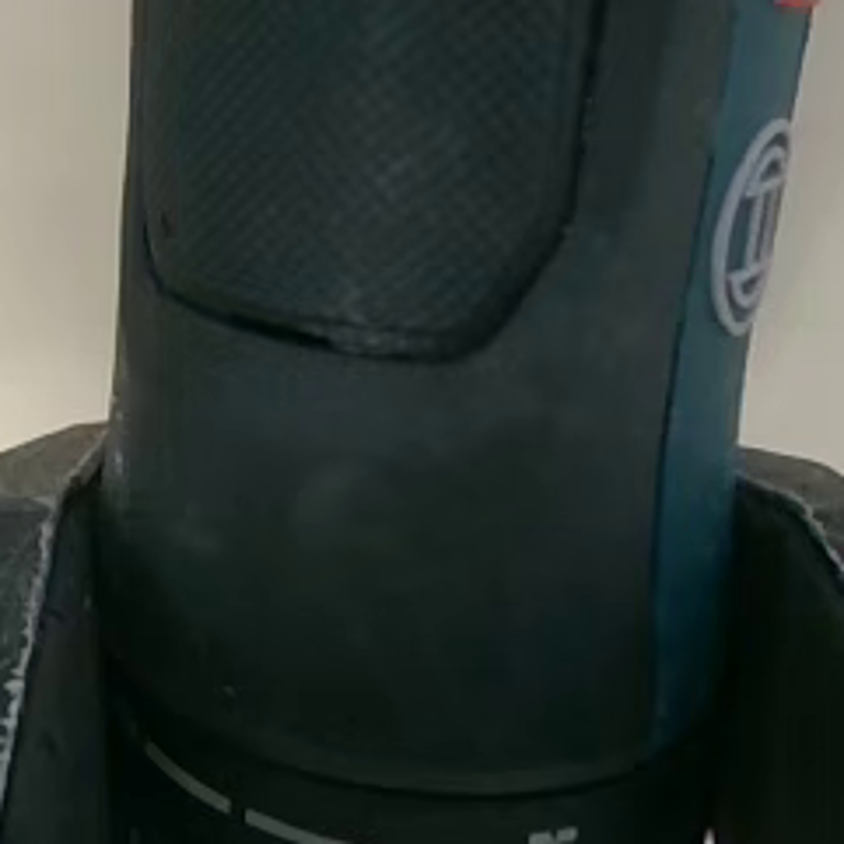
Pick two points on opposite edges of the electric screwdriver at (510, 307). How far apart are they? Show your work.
Actual size ≈ 3.2 cm
Endpoints: (123, 286), (749, 321)
Size in the image = sqrt((749 - 123)^2 + (321 - 286)^2) = 627 px
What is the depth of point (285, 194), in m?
0.065
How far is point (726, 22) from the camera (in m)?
0.063
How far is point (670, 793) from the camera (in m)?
0.078
